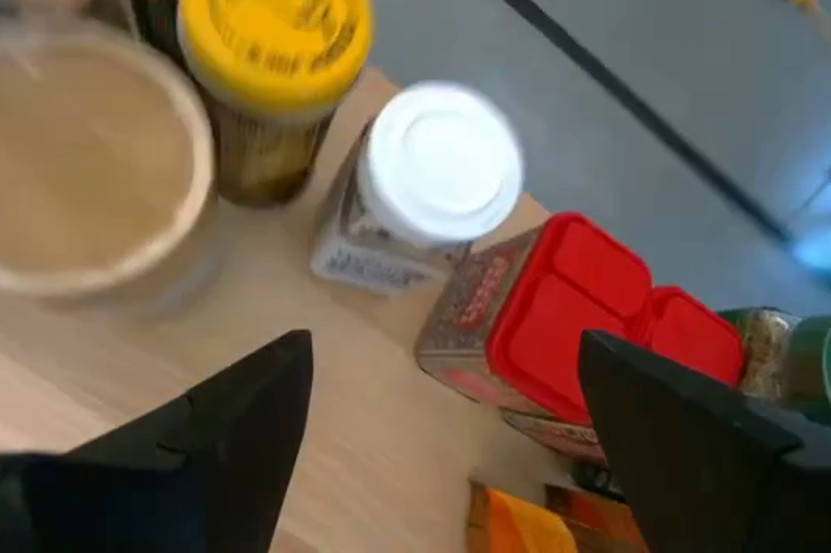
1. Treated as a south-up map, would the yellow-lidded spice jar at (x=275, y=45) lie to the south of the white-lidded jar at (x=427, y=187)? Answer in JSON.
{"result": "yes"}
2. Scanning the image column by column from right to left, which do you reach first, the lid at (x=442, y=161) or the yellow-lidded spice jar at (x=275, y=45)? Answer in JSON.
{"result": "the lid"}
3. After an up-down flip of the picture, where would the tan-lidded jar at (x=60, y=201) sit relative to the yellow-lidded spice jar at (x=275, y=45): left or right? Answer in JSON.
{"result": "left"}
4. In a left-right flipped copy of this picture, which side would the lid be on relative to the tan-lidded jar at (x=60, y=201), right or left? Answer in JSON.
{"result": "left"}
